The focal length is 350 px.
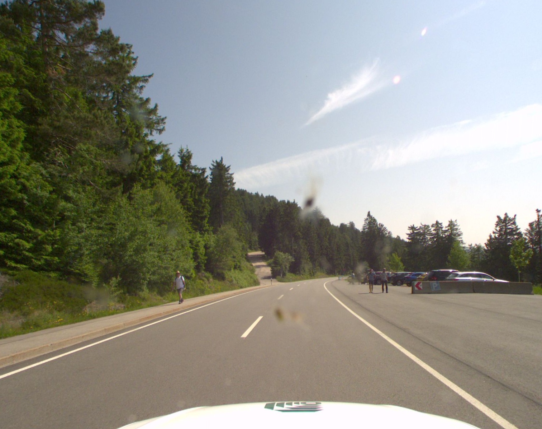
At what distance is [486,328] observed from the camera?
27.4 ft

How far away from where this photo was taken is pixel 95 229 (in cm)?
1687

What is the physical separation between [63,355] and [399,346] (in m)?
6.78

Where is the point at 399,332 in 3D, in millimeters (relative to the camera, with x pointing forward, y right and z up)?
(8205, 3214, -2903)

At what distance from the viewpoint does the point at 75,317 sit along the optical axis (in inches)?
471

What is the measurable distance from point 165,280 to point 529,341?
67.8ft

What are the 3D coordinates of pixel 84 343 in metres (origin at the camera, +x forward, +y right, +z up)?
(7.99, -4.36, -2.98)

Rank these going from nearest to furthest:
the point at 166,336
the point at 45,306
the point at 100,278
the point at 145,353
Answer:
the point at 145,353, the point at 166,336, the point at 45,306, the point at 100,278

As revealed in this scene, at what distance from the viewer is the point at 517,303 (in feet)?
47.3

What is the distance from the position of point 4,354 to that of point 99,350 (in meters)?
1.55

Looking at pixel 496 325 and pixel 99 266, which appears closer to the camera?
pixel 496 325

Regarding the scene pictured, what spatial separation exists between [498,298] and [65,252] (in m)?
21.2

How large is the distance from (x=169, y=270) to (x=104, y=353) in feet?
49.7

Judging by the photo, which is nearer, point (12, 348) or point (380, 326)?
point (12, 348)

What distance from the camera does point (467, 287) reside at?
22117 mm

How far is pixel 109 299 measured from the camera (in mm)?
16583

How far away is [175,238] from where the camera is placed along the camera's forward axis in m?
23.3

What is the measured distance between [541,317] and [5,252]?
1961 centimetres

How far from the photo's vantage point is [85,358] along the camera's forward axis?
639 centimetres

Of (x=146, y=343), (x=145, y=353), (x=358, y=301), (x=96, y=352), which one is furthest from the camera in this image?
(x=358, y=301)

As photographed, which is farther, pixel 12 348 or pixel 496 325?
pixel 496 325

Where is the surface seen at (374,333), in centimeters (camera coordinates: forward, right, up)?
(808, 254, -287)

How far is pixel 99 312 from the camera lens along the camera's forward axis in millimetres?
13475
